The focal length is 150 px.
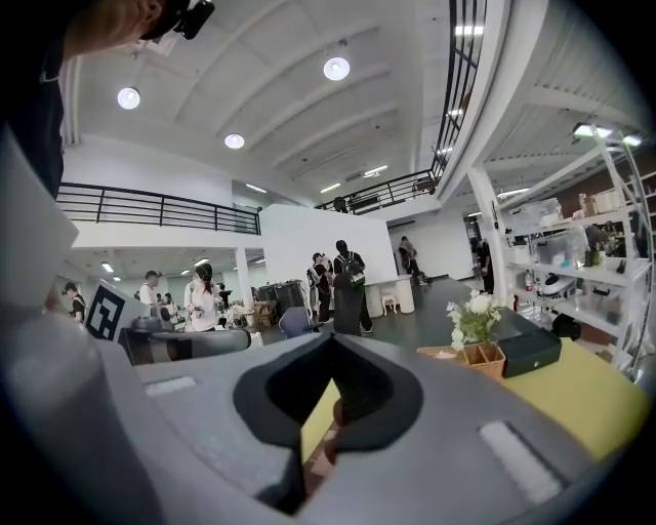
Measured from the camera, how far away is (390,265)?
130.75 inches

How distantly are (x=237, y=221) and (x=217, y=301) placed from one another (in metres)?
3.917

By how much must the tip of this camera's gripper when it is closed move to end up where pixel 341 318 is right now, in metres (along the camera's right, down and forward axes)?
(0.106, 0.569, 1.417)

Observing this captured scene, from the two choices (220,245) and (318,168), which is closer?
(220,245)

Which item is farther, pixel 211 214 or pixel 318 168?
pixel 318 168

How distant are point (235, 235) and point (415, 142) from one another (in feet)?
22.513

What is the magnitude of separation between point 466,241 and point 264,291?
22.411 feet

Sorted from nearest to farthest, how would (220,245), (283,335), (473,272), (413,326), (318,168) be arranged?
(413,326)
(283,335)
(220,245)
(473,272)
(318,168)

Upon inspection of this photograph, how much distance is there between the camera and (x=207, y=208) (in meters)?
3.676

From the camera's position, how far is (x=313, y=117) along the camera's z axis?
4046 mm

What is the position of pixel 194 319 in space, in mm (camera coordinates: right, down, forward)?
(-1547, 693, 1331)

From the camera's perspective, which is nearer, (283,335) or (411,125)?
(283,335)

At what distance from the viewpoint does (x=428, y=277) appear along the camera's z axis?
4976 millimetres

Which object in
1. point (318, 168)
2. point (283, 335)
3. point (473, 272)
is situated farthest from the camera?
point (318, 168)

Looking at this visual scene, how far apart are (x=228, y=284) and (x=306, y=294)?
614.1 cm

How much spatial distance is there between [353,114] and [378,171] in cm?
357.6

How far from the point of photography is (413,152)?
16.898 ft

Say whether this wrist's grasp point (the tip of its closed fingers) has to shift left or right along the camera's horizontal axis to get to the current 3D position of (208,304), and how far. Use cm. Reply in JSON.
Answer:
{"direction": "left", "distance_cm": 136.9}

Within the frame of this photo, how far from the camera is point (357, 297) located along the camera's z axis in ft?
4.605

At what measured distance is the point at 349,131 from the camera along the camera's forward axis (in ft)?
15.936

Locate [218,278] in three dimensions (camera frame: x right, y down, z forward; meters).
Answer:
(-6.288, 1.148, 7.450)

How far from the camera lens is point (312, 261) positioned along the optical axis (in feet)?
13.366

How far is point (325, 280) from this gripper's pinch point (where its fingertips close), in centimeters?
321.8

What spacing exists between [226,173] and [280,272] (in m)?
3.866

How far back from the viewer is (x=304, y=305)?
3770 millimetres

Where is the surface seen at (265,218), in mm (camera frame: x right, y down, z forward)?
(-2193, -1287, 4825)

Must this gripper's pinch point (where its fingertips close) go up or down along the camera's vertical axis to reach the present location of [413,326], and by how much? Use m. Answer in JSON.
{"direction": "down", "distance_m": 1.082}
